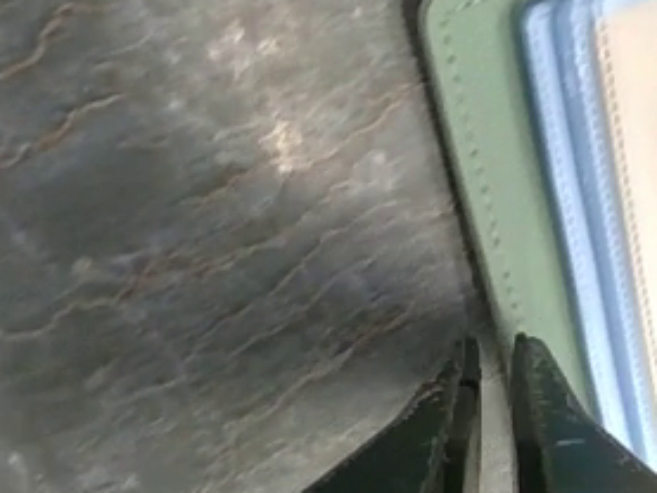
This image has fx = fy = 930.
Q: Tell which is farther away: the spot at (596,337) or the spot at (157,205).
A: The spot at (596,337)
Q: Distance between the spot at (473,221) and the spot at (553,131) please
Use mm.
A: 18 mm
Q: what depth is the spot at (473,221) at
Use mm.
A: 140 mm
